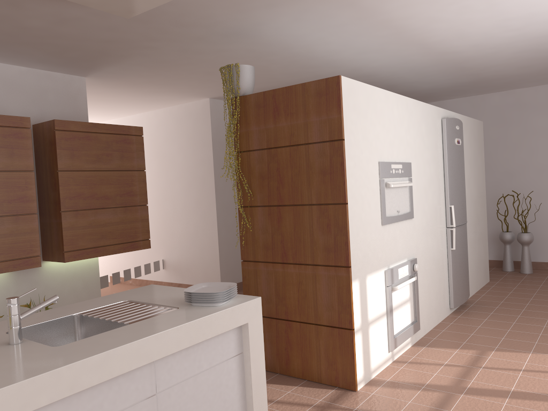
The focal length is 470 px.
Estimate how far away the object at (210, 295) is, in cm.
226.0
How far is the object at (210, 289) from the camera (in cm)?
226.0
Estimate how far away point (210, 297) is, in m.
2.251
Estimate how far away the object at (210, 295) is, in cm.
226.0
